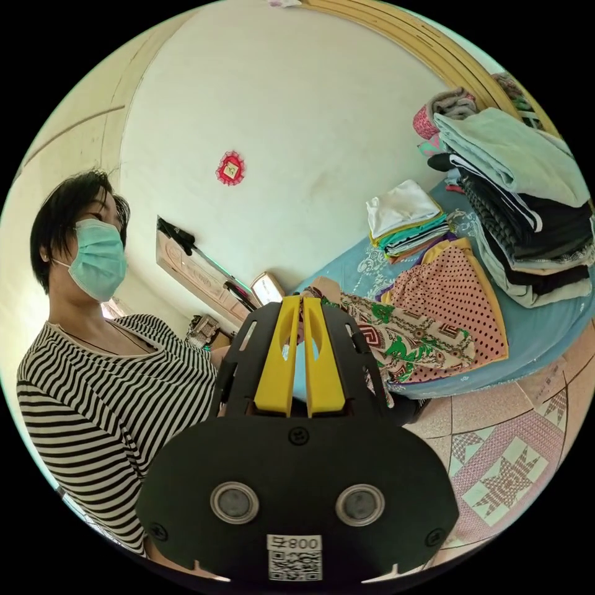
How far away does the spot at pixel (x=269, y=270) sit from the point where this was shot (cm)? It's about 179.1 centimeters away.
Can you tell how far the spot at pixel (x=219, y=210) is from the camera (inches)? Maybe 56.3 inches.
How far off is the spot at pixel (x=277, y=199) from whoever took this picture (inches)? 49.0 inches, roughly.
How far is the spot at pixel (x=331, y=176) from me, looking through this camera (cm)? I'd say 101.8 centimeters.
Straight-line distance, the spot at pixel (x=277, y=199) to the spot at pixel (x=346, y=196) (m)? Somewhere around 0.541 meters.
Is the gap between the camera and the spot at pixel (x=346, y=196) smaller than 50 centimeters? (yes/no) No.
